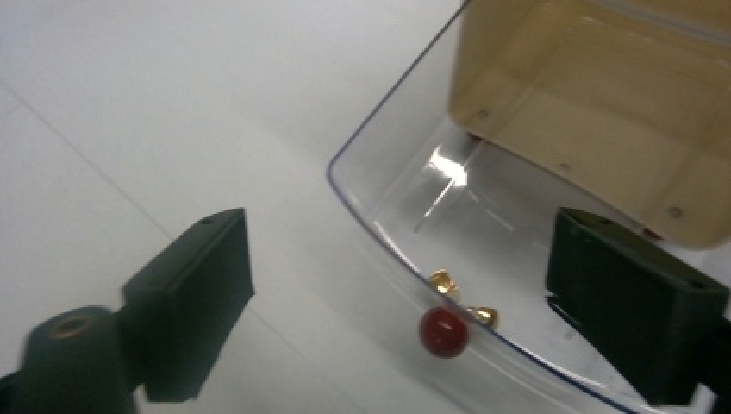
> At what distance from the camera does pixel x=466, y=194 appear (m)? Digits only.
0.190
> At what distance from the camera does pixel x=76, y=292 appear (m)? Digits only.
0.190
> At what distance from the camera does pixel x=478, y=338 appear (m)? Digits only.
0.159
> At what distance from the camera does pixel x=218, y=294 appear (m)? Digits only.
0.079
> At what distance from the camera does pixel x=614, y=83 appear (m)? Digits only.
0.187
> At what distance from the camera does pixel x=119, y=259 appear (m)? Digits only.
0.197
